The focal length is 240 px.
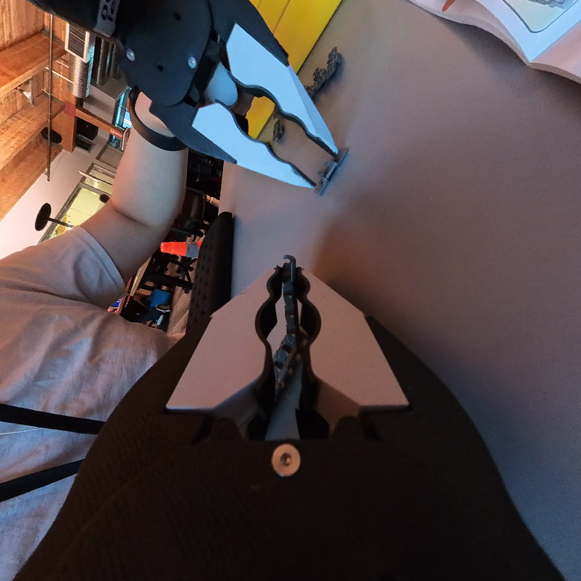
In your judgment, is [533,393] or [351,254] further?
[351,254]

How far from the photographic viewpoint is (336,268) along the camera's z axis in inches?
6.41

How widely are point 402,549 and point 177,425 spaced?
5.1 centimetres

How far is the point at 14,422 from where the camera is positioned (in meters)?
0.23

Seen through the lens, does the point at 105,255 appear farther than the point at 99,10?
Yes

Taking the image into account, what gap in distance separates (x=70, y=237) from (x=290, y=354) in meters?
0.39

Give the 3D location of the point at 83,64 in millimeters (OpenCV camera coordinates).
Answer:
(-3861, -4222, 4543)

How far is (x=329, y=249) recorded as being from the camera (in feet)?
0.57

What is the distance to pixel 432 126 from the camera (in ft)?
0.44

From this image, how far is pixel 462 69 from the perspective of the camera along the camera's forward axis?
12.9cm

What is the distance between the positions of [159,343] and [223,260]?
0.18m

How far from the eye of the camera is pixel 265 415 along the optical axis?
6.84 inches

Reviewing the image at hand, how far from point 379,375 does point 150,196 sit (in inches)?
14.83

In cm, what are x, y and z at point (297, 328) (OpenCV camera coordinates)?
(0.4, 2.3, 15.1)

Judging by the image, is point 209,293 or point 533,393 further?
point 209,293

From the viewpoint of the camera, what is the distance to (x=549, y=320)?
0.252 ft

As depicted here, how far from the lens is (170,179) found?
0.32m

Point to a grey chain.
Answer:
(289, 314)
